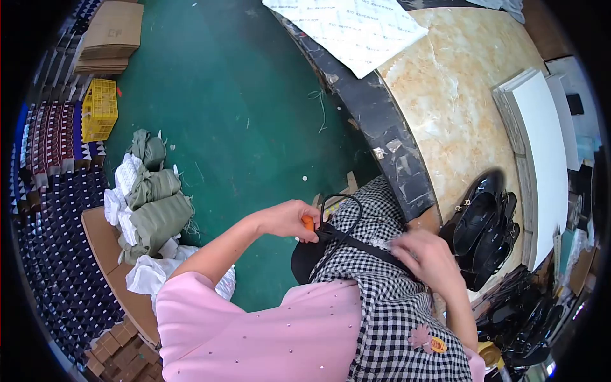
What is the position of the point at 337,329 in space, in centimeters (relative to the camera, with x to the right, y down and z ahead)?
(2.8, 13.1, 15.9)

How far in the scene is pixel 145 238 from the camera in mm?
855

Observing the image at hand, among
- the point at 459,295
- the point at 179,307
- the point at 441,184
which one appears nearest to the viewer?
the point at 179,307

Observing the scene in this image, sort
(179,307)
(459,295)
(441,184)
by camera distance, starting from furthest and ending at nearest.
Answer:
(441,184) > (459,295) > (179,307)

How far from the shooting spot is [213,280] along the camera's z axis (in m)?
0.274

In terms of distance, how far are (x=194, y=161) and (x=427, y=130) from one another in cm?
137.3

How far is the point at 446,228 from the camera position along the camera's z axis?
33.7 cm

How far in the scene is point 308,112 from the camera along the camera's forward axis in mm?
1028

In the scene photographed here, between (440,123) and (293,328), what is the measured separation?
41.3 centimetres

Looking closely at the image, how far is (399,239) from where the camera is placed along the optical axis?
30.6 centimetres

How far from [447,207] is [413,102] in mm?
225

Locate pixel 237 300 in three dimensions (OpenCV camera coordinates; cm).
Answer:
(-57.3, 83.1, 131.7)

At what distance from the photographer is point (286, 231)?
0.338 meters

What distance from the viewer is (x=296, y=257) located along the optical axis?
1.353 ft

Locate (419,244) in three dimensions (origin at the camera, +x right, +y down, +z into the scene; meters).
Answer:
(0.174, 0.077, 0.268)

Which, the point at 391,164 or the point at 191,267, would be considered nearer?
the point at 191,267

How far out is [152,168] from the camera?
129.3cm

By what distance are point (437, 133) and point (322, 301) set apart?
1.180 feet

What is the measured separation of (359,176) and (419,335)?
0.956 metres

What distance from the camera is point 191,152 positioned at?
3.884ft

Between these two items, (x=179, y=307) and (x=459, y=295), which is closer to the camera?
(x=179, y=307)

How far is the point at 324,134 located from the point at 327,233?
0.783 meters

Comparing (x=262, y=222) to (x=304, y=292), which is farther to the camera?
(x=262, y=222)
